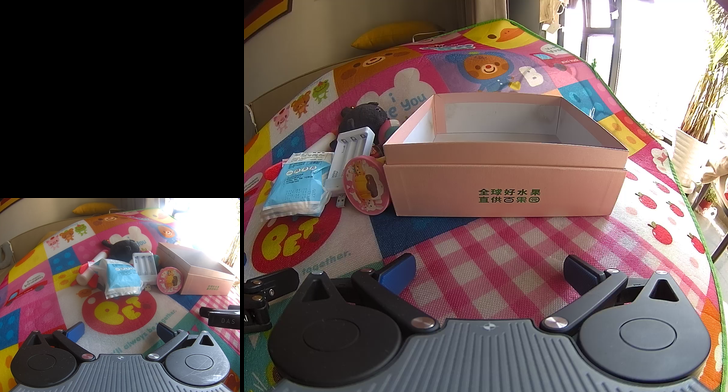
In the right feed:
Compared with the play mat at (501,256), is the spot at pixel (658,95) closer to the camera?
no
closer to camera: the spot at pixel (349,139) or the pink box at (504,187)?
The pink box at (504,187), it seems.
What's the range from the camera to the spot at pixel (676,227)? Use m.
0.184 metres from the camera.
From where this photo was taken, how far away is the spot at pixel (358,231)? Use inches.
The camera is 6.8 inches from the spot at pixel (358,231).
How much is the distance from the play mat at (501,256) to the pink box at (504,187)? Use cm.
Looks like 5.2 centimetres.
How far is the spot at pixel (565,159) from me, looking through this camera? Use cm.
Depth: 15.8 centimetres.
